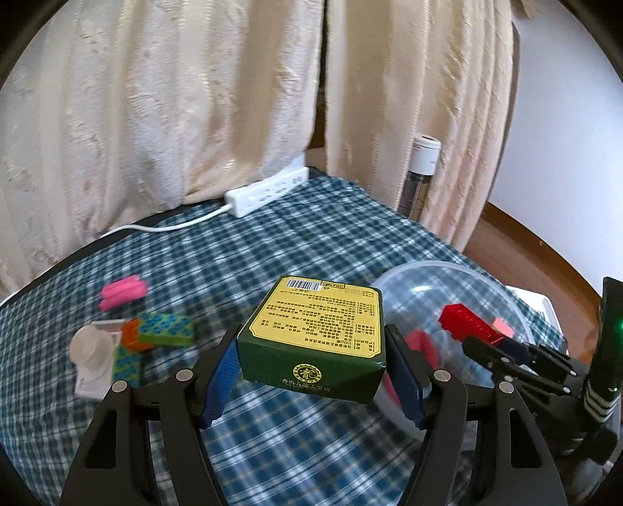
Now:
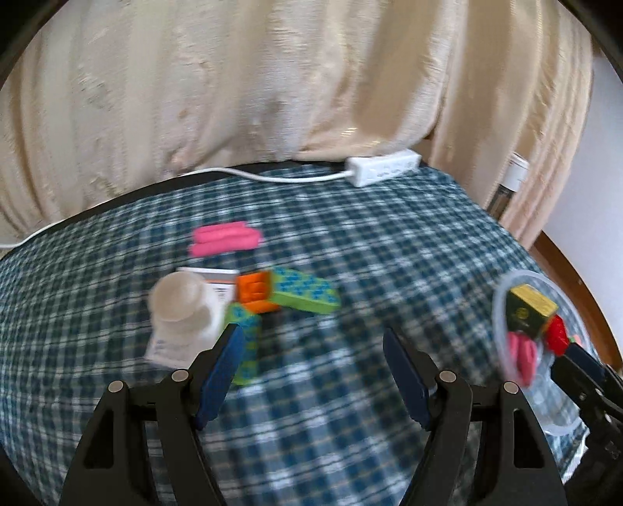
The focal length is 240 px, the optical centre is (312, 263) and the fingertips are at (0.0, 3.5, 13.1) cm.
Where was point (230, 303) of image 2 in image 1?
[119, 345]
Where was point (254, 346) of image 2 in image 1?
[137, 378]
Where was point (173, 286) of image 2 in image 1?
[81, 339]
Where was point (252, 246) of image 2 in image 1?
[141, 295]
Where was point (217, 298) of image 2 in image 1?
[112, 342]
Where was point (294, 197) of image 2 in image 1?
[180, 241]
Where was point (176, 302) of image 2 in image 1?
[83, 350]
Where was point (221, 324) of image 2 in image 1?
[113, 362]
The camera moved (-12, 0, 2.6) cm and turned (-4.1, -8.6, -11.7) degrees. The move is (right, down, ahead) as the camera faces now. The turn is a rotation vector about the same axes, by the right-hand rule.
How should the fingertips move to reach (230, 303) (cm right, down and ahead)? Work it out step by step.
Same point in image 1: (119, 345)
Lens distortion: too large to triangulate
Depth ≈ 18.7 cm
Right of the camera ≈ -6.7 cm
Down from the camera ≈ 3.3 cm
Offset = (right, down, depth) - fingertips = (-6.7, 3.3, 18.7) - (0.0, 3.5, 13.1) = (-6.7, -0.2, 5.6) cm
Between the fingers? no
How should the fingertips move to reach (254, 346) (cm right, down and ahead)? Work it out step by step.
Same point in image 1: (137, 378)
Lens distortion: too large to triangulate
Depth ≈ 17.6 cm
Right of the camera ≈ -4.5 cm
Down from the camera ≈ 6.5 cm
Offset = (right, down, depth) - fingertips = (-4.5, 6.5, 17.6) - (0.0, 3.5, 13.1) = (-4.5, 3.0, 4.5) cm
Between the fingers? no
